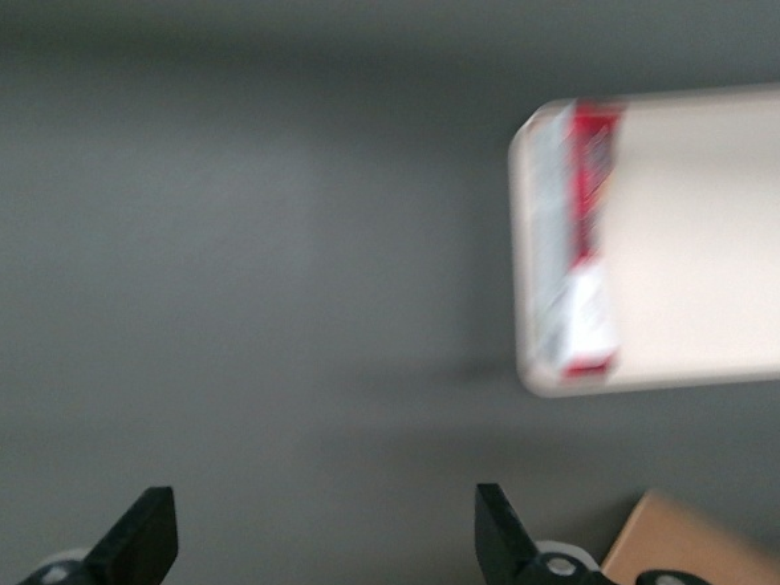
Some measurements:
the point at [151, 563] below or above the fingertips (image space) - below
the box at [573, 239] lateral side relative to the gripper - right
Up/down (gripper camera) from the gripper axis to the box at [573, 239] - up
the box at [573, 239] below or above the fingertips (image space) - above
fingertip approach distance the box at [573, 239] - 28 cm
